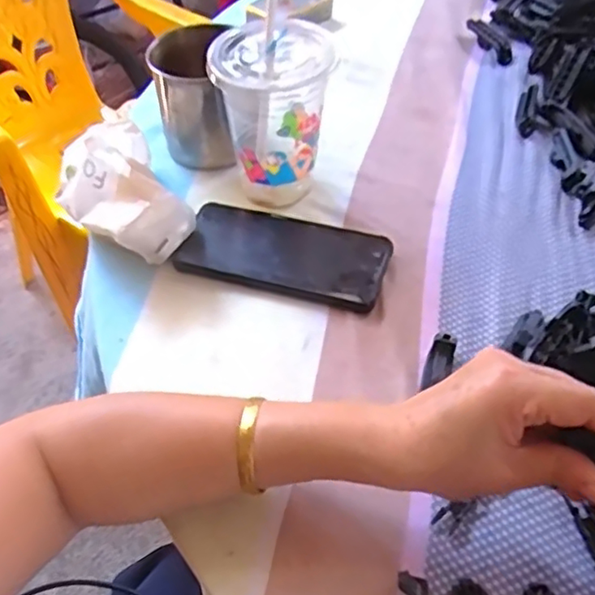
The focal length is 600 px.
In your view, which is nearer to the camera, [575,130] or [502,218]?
[502,218]

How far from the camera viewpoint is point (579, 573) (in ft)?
1.087

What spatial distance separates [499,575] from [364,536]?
7.7 centimetres

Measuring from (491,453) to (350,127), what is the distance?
39.7 centimetres

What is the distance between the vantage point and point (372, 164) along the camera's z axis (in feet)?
1.846

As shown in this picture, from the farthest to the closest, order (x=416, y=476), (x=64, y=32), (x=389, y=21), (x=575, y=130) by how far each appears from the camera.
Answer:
(x=64, y=32)
(x=389, y=21)
(x=575, y=130)
(x=416, y=476)

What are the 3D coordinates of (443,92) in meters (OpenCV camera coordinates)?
(0.142, -0.198, 0.640)

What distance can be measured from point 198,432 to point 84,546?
2.970 feet

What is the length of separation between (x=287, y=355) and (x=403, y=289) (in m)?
0.109

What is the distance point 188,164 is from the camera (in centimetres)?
56.5

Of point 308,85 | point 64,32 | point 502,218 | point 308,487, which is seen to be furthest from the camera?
point 64,32

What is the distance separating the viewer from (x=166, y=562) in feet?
1.929

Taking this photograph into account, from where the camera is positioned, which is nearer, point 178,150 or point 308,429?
point 308,429

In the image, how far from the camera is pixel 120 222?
0.445 meters

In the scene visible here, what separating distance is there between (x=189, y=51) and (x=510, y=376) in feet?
1.430

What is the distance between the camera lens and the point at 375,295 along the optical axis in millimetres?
454

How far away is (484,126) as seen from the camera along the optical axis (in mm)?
606

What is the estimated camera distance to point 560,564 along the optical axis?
1.097ft

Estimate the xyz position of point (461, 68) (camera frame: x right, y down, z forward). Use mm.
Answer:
(166, -232, 673)

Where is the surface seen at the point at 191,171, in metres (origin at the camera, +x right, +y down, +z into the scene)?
(-0.099, -0.113, 0.563)

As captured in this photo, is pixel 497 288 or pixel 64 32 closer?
pixel 497 288

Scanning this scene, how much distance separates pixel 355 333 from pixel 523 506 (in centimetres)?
15.9

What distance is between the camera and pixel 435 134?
0.599m
